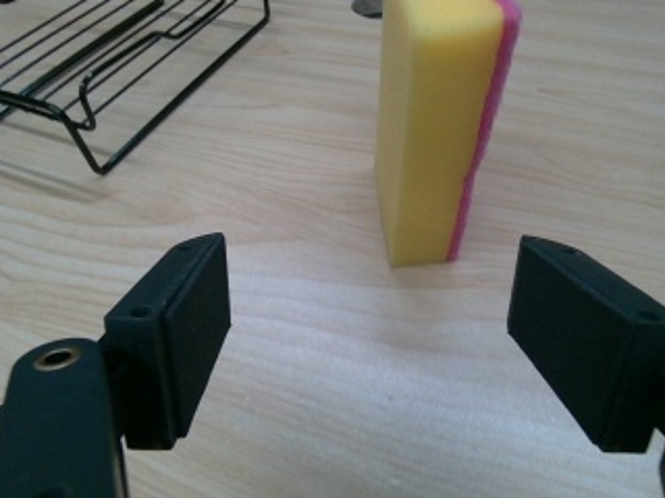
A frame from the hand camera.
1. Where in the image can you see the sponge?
[435, 125]
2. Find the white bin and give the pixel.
not in frame
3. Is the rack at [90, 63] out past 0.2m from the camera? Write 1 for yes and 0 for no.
1
